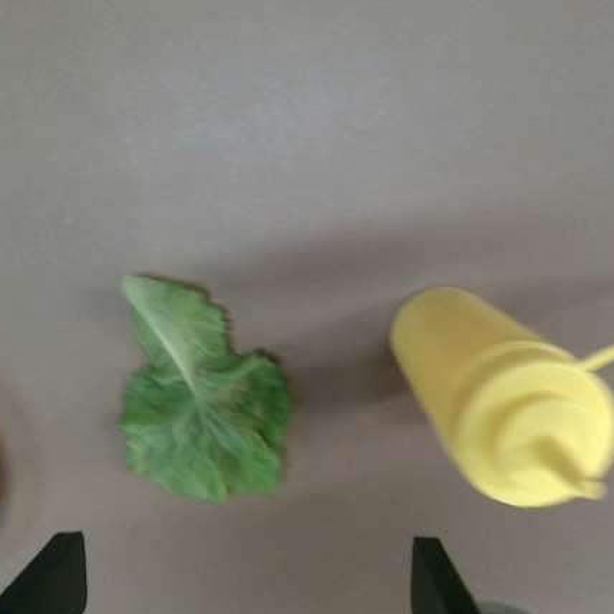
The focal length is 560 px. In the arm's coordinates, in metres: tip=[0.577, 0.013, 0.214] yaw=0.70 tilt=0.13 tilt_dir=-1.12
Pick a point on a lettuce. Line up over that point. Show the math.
Lettuce: pixel (202, 405)
Going straight down, the gripper lands at: (281, 356)
Error right in the image ≈ -0.052 m
Error up in the image ≈ -0.027 m
Image right, in the arm's axes = (cos(yaw), sin(yaw)) = (cos(0.70), sin(0.70)) = (0.765, 0.644)
Image up, in the arm's axes = (-sin(yaw), cos(yaw)) = (-0.644, 0.765)
Move = error right · image right + error up · image up = -0.052 · (0.765, 0.644) + (-0.027) · (-0.644, 0.765) = (-0.022, -0.054) m
Target = tip + move = (0.577, 0.013) + (-0.022, -0.054) = (0.555, -0.041) m
Distance to move = √((-0.022)² + (-0.054)²) = 0.058 m
Lined up already (within 0.02 m)? 0.058 ≥ 0.02, so no
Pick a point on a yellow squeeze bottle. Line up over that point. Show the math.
Yellow squeeze bottle: pixel (511, 415)
Going straight down, the gripper lands at: (281, 356)
Error right in the image ≈ 0.091 m
Error up in the image ≈ 0.024 m (as if seen from straight overhead; perspective puts the point's pixel below the landing spot)
Image right, in the arm's axes = (cos(yaw), sin(yaw)) = (cos(0.70), sin(0.70)) = (0.765, 0.644)
Image up, in the arm's axes = (-sin(yaw), cos(yaw)) = (-0.644, 0.765)
Move = error right · image right + error up · image up = 0.091 · (0.765, 0.644) + 0.024 · (-0.644, 0.765) = (0.054, 0.077) m
Target = tip + move = (0.577, 0.013) + (0.054, 0.077) = (0.631, 0.090) m
Distance to move = √(0.054² + 0.077²) = 0.094 m
Lined up already (within 0.02 m)? 0.094 ≥ 0.02, so no
